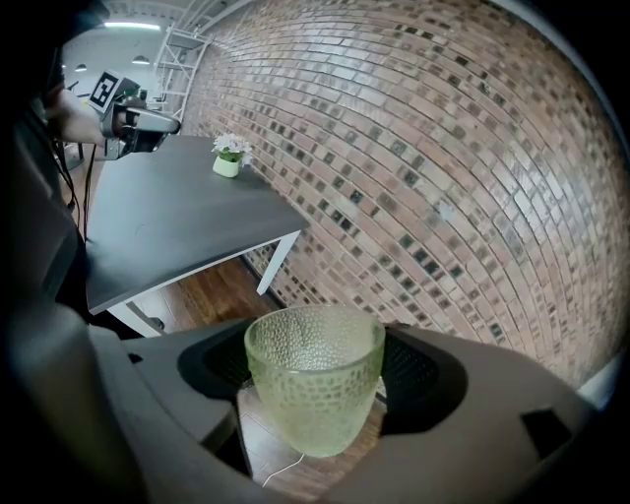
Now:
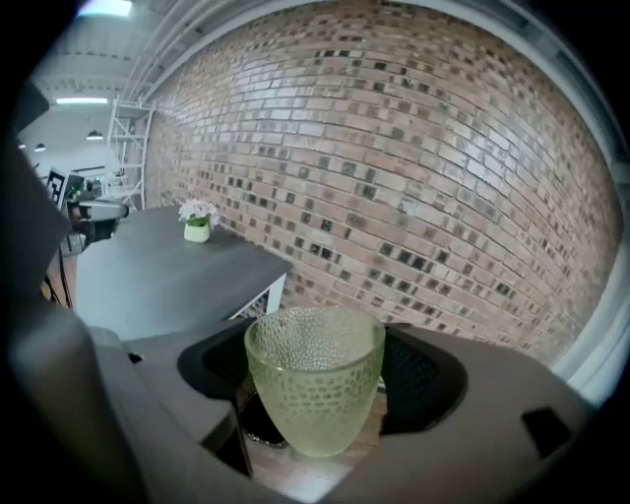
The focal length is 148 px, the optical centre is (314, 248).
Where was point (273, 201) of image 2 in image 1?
[310, 156]
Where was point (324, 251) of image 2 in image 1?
[345, 221]
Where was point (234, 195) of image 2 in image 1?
[273, 140]
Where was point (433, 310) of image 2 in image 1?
[425, 318]
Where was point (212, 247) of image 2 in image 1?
[237, 185]
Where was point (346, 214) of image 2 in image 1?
[380, 192]
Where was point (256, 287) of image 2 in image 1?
[266, 235]
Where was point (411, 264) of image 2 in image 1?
[424, 265]
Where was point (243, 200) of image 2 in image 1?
[280, 147]
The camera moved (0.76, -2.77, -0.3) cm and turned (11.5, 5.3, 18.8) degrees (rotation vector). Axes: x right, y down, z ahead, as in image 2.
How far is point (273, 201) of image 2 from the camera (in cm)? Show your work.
Same point in image 1: (310, 156)
Lens distortion: too large to triangulate
Depth by eye ≈ 67.8 cm
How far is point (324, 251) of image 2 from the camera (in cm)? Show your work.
Same point in image 1: (345, 221)
Lens distortion: small
With the camera's turn undone = (345, 221) rotated by (-11.5, -5.3, -18.8) degrees = (325, 245)
Parallax in y = 245 - 251 = -6 px, too small to triangulate
Depth by eye ≈ 65.7 cm
